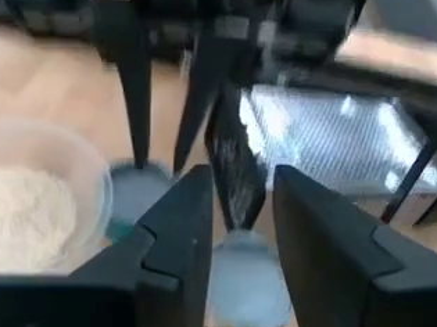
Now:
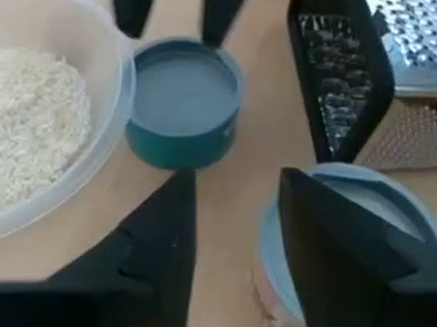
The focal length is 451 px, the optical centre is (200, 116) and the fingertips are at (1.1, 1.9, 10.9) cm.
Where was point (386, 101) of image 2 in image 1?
[263, 194]
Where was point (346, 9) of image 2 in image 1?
[234, 133]
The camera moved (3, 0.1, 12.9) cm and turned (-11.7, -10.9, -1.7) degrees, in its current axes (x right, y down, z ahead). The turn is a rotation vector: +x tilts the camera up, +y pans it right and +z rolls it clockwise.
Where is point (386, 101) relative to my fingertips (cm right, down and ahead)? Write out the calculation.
Match in image 1: (263, 194)
Lens distortion: small
Corrected for the turn = (263, 194) rotated by (11.7, 10.9, 1.7) degrees = (352, 105)
Shift in x = 352 − 386 = -34 px
Pixels from centre = 352 − 200 = 152 px
Depth = (focal length × move right − pixels from centre × move ahead) ÷ shift = (451 × 3 − 152 × 12.9) ÷ (-34) = (1353 − 1960.8) ÷ (-34) = -607.8 ÷ (-34) = 17.9 cm
Right of the camera = (x − centre x) × depth ÷ focal length = (386 − 200) × 17.9 ÷ 451 = 7.4 cm
Down from the camera = (y − centre y) × depth ÷ focal length = (101 − 116) × 17.9 ÷ 451 = -0.6 cm
Offset = (right, down, depth) − fingertips = (7.4, -0.6, 17.9) − (1.1, 1.9, 10.9) = (6.3, -2.5, 7.0) cm
Between the fingers? no
